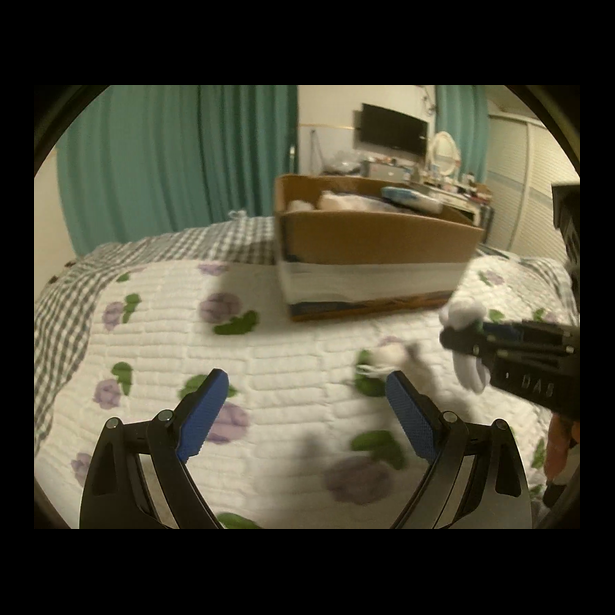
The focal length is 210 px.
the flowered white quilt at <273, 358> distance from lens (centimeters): 18.2
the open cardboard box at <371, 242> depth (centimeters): 14.9
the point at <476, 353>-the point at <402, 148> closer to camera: point at <476, 353>
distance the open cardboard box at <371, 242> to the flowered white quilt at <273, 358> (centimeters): 12.6
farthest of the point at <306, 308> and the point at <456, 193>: point at <456, 193>
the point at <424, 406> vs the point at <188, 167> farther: point at <188, 167>
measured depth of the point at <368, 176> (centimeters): 133.2
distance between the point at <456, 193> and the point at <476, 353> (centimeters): 222.0
